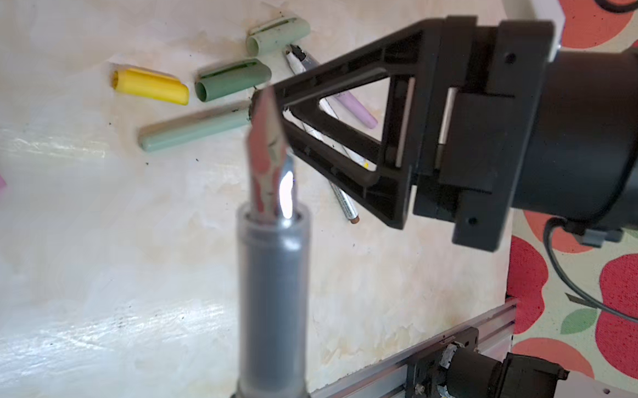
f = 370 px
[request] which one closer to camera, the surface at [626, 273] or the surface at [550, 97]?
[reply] surface at [550, 97]
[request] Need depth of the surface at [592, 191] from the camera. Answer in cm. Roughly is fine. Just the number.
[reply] 14
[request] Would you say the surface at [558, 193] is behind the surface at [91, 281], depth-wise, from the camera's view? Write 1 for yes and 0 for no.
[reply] 0
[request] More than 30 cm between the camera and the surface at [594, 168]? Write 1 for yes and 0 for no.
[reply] 0
